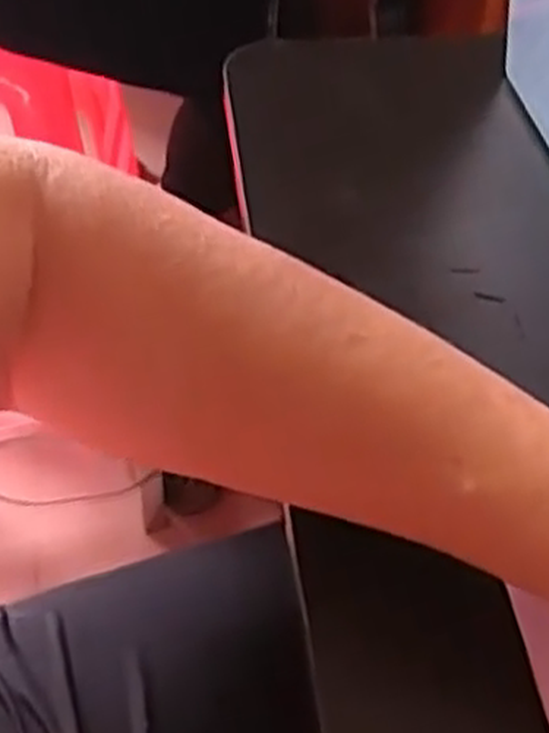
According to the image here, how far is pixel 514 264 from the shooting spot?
0.555m

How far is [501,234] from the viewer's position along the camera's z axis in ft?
1.821

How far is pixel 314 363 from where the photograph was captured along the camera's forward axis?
287 mm

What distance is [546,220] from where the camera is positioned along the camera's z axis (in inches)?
21.21

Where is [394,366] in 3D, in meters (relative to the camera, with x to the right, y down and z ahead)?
(0.036, -0.001, 0.291)

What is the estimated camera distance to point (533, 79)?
480mm

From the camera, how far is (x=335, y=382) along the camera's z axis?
0.941 feet

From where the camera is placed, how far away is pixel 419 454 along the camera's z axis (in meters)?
0.286

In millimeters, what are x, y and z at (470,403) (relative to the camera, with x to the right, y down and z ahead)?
(57, 10, 288)

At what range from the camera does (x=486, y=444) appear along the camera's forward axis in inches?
11.12

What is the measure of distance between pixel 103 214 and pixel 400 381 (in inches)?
3.96

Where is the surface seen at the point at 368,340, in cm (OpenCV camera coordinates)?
(2.8, -0.9, 29.4)

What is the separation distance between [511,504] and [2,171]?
0.174 meters

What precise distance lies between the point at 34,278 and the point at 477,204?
333mm

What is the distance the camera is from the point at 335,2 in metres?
0.760

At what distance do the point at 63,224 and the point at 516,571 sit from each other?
0.166 metres
